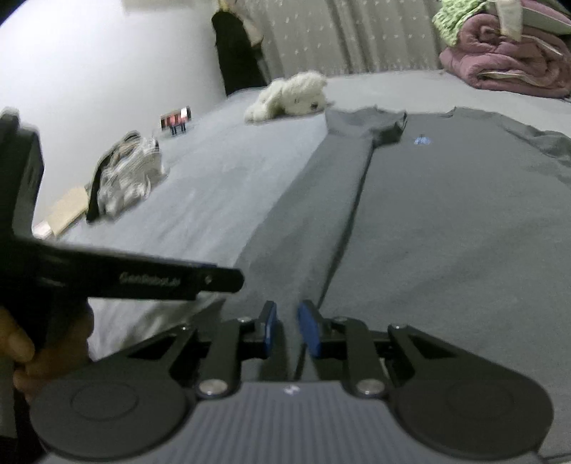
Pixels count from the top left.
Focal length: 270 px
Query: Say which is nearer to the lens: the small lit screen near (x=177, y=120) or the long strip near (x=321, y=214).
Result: long strip
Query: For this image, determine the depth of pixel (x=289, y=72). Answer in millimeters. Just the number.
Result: 2285
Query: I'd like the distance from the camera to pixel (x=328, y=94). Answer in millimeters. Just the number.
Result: 856
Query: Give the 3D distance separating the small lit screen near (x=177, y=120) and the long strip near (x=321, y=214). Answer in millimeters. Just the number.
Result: 1217
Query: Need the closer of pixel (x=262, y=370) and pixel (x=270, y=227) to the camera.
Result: pixel (x=262, y=370)
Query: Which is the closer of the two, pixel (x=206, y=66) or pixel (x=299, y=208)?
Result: pixel (x=299, y=208)
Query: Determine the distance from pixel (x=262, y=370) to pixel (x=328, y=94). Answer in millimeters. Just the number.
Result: 969
